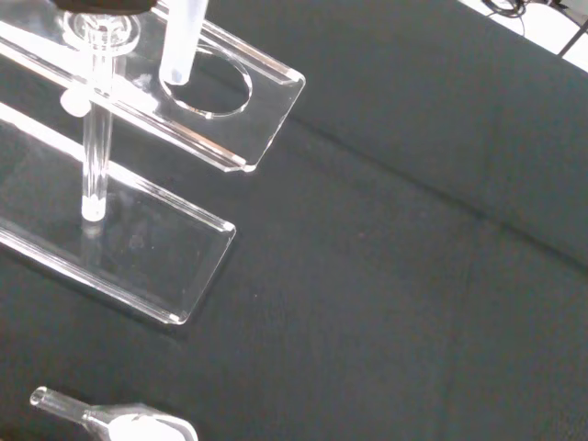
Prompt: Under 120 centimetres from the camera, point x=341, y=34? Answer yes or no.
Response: Yes.

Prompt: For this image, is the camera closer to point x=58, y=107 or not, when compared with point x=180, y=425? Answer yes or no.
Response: No.

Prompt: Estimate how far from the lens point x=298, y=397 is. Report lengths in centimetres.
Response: About 41.0 centimetres.

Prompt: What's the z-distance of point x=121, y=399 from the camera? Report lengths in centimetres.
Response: About 37.0 centimetres.

